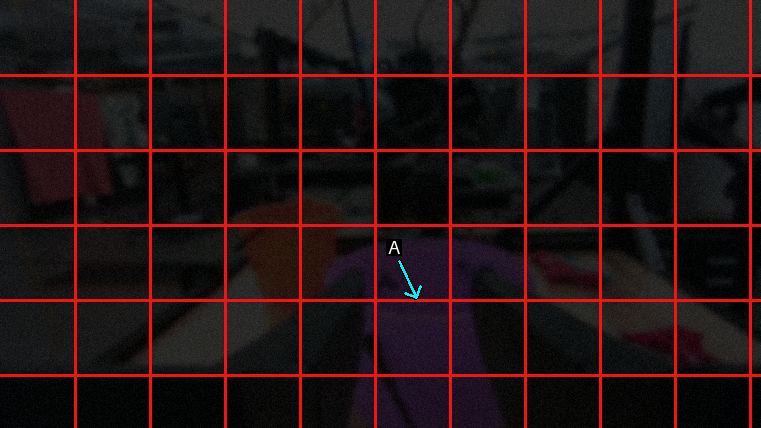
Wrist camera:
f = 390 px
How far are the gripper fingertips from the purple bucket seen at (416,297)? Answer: Roughly 32.1 centimetres.
